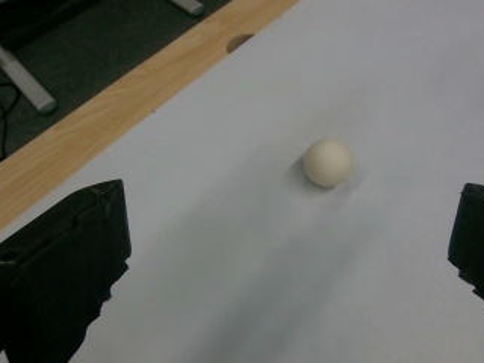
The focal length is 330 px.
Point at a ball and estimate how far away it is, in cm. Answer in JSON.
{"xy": [328, 162], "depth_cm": 25.8}
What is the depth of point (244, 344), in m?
0.227
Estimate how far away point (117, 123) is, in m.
0.370
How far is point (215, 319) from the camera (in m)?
0.237
